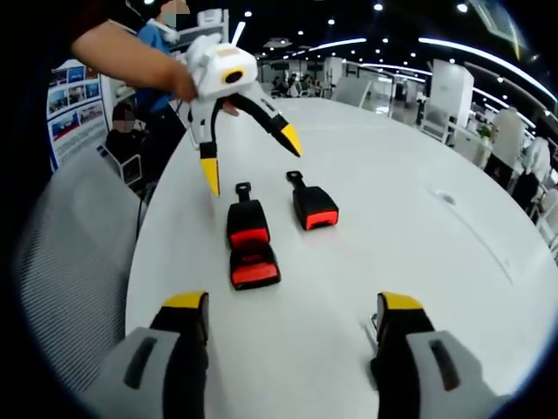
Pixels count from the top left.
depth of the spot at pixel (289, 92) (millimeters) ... 4958
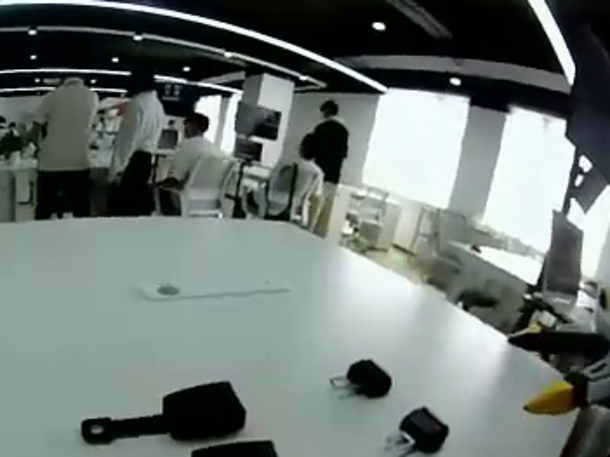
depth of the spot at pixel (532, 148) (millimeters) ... 3966
